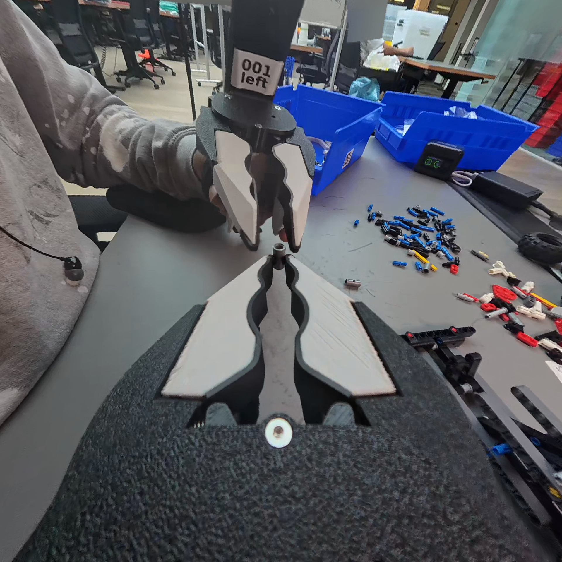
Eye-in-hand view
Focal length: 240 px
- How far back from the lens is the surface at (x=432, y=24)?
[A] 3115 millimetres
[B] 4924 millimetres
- [A] 3115 millimetres
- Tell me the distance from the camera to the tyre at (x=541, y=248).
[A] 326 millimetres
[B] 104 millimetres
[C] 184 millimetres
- [A] 326 millimetres
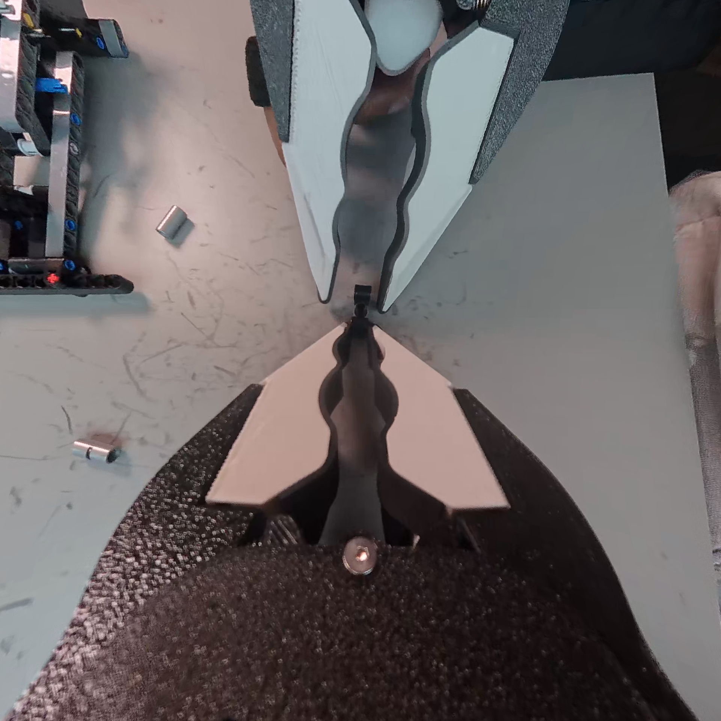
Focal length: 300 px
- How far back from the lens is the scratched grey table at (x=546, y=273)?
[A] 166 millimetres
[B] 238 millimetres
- [A] 166 millimetres
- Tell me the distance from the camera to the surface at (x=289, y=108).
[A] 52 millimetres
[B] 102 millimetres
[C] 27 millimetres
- [B] 102 millimetres
